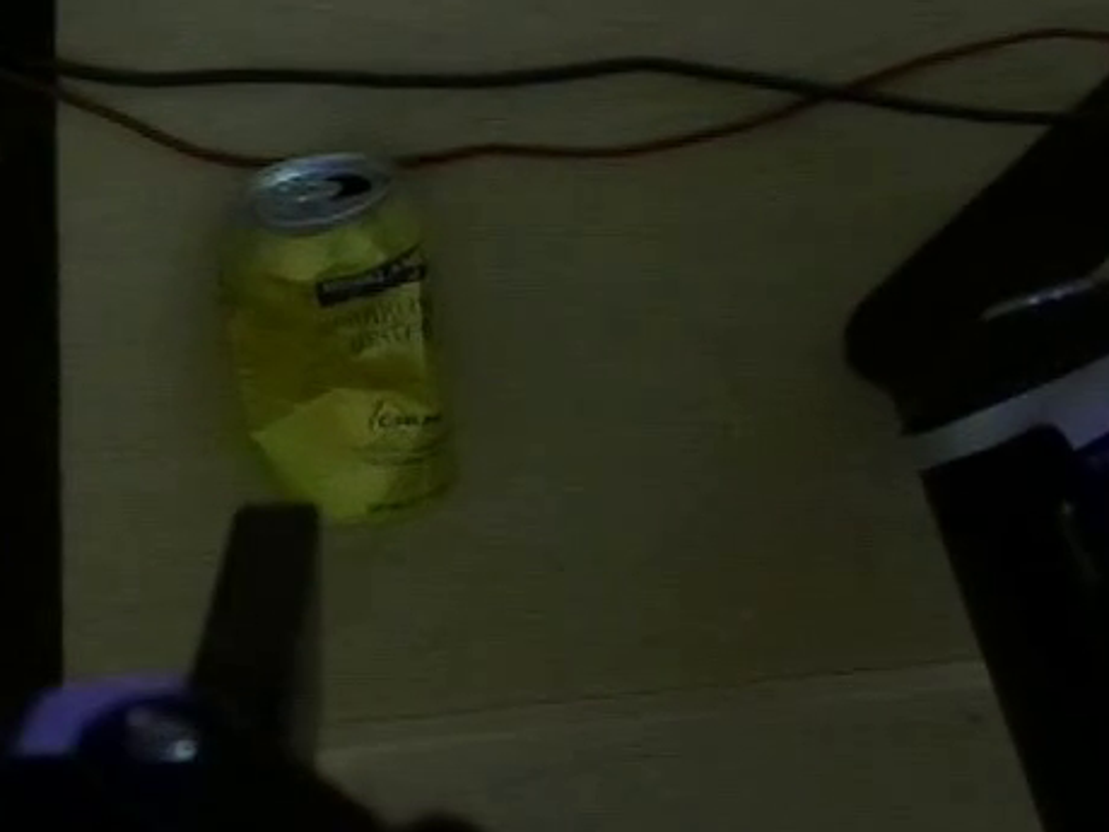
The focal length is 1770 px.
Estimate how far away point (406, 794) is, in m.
0.73
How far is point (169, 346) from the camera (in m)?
0.62
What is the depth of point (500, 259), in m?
0.63
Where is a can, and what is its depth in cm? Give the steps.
Position in the image: (331, 271)
Edges: (309, 158), (357, 519)
Size in pixels = √((357 − 309)² + (519 − 158)²) = 364 px
Actual size ≈ 12.3 cm
Distance = focal length × actual size ÷ size in pixels = 1770 × 12.3 ÷ 364 = 59.8 cm
